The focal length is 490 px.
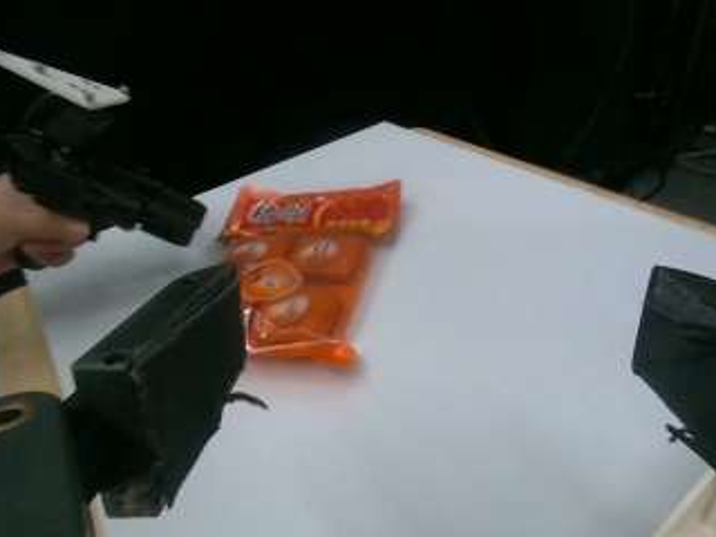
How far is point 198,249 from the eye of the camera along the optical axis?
0.513m

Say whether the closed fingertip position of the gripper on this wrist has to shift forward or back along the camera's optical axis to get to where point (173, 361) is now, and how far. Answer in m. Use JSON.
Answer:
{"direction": "back", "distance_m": 0.039}

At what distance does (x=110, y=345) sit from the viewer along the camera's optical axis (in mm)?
69

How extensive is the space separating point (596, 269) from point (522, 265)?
0.198 ft

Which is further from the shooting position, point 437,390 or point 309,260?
point 309,260

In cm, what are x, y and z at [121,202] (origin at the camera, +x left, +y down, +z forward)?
(17.7, -5.0, 37.8)

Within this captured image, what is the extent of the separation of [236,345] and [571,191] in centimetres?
49.1

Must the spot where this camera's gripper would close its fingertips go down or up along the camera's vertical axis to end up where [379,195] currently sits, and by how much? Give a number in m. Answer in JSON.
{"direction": "up", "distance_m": 0.083}

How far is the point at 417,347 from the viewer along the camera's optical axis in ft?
1.169

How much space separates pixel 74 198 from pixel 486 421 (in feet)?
1.076

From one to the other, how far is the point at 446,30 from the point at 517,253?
4.189 ft

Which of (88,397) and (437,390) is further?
(437,390)

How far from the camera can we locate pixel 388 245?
0.471 metres

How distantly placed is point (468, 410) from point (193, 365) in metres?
0.259

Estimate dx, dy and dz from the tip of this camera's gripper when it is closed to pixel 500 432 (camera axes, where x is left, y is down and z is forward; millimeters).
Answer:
(-70, 93, 178)

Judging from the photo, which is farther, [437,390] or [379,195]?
[379,195]

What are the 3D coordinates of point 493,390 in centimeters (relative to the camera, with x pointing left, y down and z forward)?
(-9.0, 8.0, 31.5)

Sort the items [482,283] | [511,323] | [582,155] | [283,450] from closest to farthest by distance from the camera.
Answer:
[283,450], [511,323], [482,283], [582,155]

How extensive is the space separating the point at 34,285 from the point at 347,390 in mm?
362

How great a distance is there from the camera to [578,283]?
15.18 inches

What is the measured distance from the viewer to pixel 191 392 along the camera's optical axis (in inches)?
3.05

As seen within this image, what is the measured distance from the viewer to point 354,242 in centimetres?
44.7

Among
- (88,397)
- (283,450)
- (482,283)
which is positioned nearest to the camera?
(88,397)

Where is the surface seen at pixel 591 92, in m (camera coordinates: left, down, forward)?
(-0.707, -0.531, 1.417)

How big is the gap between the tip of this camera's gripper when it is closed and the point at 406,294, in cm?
29.8

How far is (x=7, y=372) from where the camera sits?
1.427 ft

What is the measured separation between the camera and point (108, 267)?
1.680 ft
